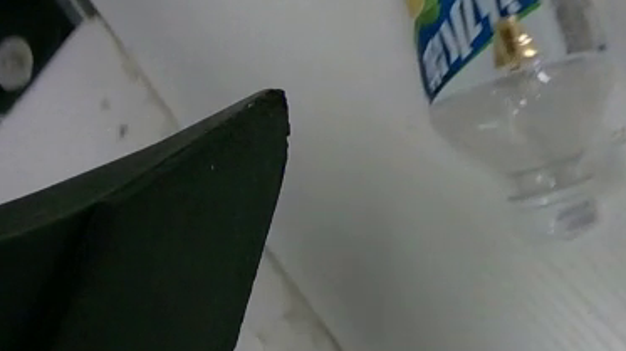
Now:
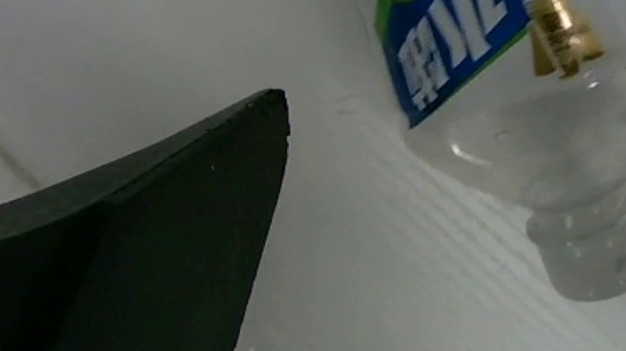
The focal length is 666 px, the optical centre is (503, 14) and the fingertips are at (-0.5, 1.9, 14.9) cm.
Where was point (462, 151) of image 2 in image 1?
[457, 122]
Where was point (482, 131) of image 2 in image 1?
[467, 105]
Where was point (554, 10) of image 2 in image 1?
[509, 28]
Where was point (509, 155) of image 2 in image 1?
[486, 124]
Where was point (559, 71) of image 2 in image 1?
[510, 64]
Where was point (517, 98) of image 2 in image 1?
[484, 81]
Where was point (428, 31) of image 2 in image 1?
[439, 41]
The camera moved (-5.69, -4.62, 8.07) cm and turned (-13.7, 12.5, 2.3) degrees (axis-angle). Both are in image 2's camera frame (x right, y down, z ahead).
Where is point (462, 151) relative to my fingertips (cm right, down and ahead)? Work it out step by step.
Same point in image 1: (457, 122)
Lens distortion: small
With the camera's turn undone = (457, 122) rotated by (13.7, -12.5, -2.3) degrees = (308, -33)
Parallax in y = -33 - 151 = -184 px
Pixels from centre = -33 - 14 = -47 px
Depth = (focal length * move down - pixels from centre * move ahead) / parallax = (666 * (-4.62) - (-47) * 8.07) / (-184) = (-3076.92 - (-379.29)) / (-184) = -2697.63 / (-184) = 14.7 cm
Right of the camera = (x - centre x) * depth / focal length = (462 - 503) * 14.7 / 666 = -0.9 cm
Down from the camera = (y - centre y) * depth / focal length = (151 - 14) * 14.7 / 666 = 3.0 cm
From the fingertips = (right, down, depth) - fingertips = (-0.9, 3.0, 14.7) - (-0.5, 1.9, 14.9) = (-0.4, 1.1, -0.2) cm
Between the fingers? yes
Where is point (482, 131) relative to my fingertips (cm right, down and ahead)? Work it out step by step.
Same point in image 1: (467, 105)
Lens distortion: small
With the camera's turn undone = (467, 105) rotated by (13.7, -12.5, -2.3) degrees = (318, -51)
Parallax in y = -51 - 131 = -182 px
Pixels from centre = -51 - 14 = -65 px
Depth = (focal length * move down - pixels from centre * move ahead) / parallax = (666 * (-4.62) - (-65) * 8.07) / (-182) = (-3076.92 - (-524.55)) / (-182) = -2552.37 / (-182) = 14.0 cm
Right of the camera = (x - centre x) * depth / focal length = (482 - 503) * 14.0 / 666 = -0.4 cm
Down from the camera = (y - centre y) * depth / focal length = (131 - 14) * 14.0 / 666 = 2.5 cm
From the fingertips = (right, down, depth) - fingertips = (-0.4, 2.5, 14.0) - (-0.5, 1.9, 14.9) = (0.1, 0.6, -0.9) cm
Between the fingers? yes
